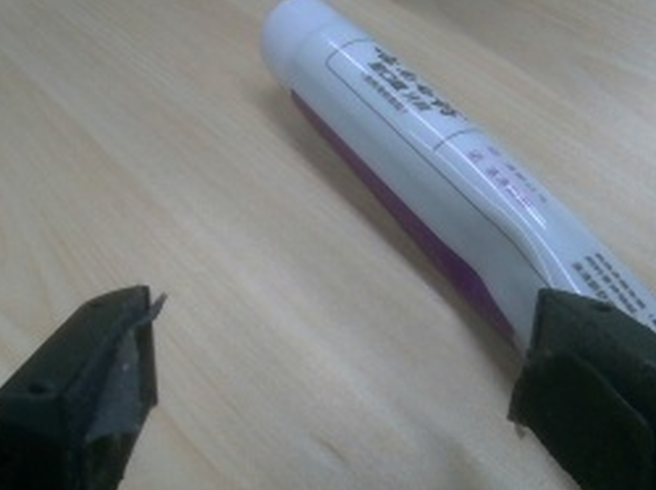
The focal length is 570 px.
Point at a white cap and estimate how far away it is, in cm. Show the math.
Pixel: (303, 14)
Opposite edges: (265, 65), (319, 1)
Size in the image = sqrt((319 - 265)^2 + (65 - 1)^2) = 84 px
Physical size: about 2.5 cm
Depth = focal length * physical size / size in the image = 570 * 2.5 / 84 = 17.0 cm
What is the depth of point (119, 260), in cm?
16.4
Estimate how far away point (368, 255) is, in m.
0.162
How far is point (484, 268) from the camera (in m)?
0.137
